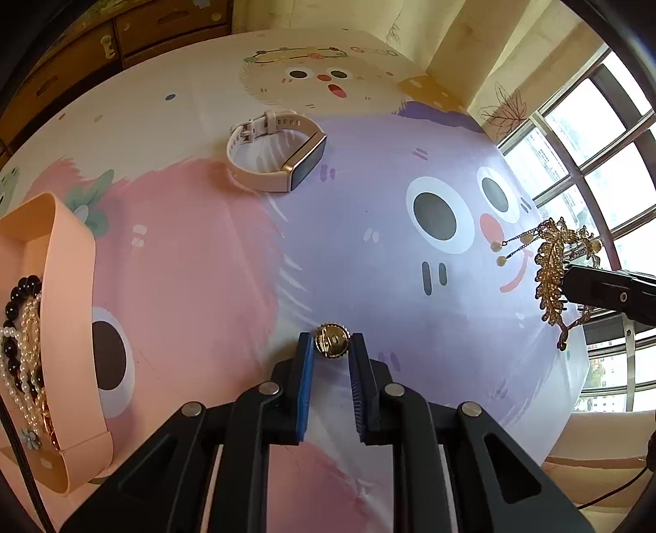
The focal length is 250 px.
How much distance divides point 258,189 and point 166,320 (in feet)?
0.31

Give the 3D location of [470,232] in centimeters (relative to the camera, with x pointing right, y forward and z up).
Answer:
(11.7, 17.9, 3.7)

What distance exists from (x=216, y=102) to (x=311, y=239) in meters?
0.15

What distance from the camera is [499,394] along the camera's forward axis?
148 millimetres

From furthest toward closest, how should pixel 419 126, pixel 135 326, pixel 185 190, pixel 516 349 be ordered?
pixel 419 126 > pixel 516 349 > pixel 185 190 > pixel 135 326

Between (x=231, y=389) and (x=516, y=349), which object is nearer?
(x=231, y=389)

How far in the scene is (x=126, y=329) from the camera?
10.9 centimetres

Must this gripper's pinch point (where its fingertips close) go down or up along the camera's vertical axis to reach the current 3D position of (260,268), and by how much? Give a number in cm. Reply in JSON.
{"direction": "up", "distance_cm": 4.0}

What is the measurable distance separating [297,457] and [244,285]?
0.10m

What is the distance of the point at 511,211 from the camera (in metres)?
0.20

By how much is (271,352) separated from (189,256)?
0.07 meters

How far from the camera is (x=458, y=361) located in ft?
0.48

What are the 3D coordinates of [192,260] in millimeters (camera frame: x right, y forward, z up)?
(-75, 128, 10)

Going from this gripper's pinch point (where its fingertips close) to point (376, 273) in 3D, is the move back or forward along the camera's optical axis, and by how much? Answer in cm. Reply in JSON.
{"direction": "forward", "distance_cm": 2.0}

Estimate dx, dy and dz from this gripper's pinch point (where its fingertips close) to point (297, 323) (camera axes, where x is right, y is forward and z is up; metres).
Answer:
(-0.015, 0.002, 0.011)

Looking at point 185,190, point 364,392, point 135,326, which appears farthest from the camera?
point 185,190

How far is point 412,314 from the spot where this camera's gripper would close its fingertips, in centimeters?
5.7

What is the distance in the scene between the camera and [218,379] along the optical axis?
11.5cm

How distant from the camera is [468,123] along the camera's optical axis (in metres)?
0.24

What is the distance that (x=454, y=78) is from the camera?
0.23 metres

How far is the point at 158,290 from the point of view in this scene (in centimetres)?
11.9

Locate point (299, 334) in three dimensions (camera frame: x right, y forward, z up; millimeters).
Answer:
(-13, 119, -27)

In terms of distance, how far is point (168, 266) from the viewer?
0.406 ft

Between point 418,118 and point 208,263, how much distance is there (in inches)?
9.36

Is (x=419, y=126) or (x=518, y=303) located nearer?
(x=518, y=303)

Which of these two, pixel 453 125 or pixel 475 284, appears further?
pixel 453 125

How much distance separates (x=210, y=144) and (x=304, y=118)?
69 mm
